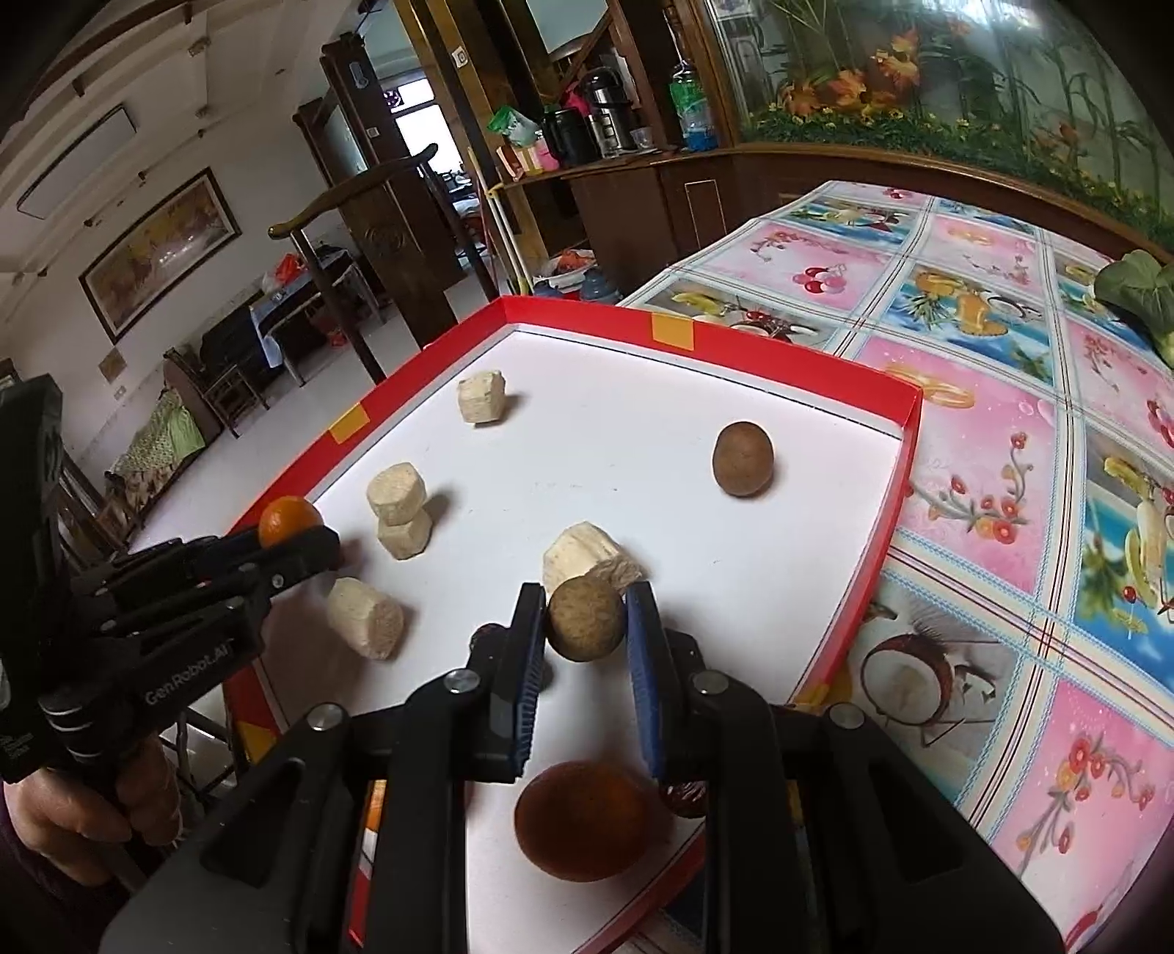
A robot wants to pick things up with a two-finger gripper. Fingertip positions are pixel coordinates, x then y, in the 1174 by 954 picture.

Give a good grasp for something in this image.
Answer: [[373, 525], [456, 513]]

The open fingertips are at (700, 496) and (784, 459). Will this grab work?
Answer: Yes

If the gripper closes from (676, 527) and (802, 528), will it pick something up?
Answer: No

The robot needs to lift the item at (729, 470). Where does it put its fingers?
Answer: [[685, 472], [799, 476]]

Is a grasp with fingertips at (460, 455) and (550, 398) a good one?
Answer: No

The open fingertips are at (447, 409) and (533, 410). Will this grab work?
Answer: Yes

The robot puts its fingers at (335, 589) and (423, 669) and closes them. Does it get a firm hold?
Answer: Yes

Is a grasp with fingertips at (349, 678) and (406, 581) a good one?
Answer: Yes

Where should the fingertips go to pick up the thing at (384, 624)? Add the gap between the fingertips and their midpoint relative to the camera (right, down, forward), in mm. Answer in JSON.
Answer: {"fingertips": [[341, 671], [406, 579]], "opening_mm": 47, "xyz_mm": [-81, 55, 156]}

